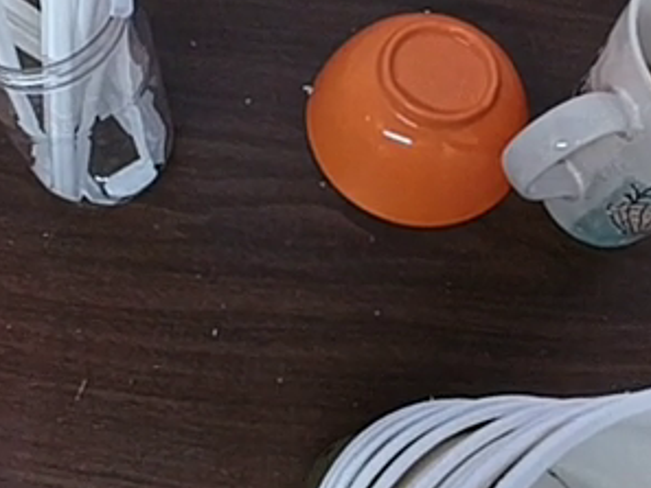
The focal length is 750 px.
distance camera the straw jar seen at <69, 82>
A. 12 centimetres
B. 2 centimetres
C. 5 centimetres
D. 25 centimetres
D

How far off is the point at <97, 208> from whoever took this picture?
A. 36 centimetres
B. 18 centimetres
A

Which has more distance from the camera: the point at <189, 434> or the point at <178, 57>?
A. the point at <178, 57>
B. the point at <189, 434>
A

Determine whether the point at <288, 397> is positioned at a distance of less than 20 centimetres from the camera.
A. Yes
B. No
B

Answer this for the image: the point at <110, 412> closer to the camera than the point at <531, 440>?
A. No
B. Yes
A

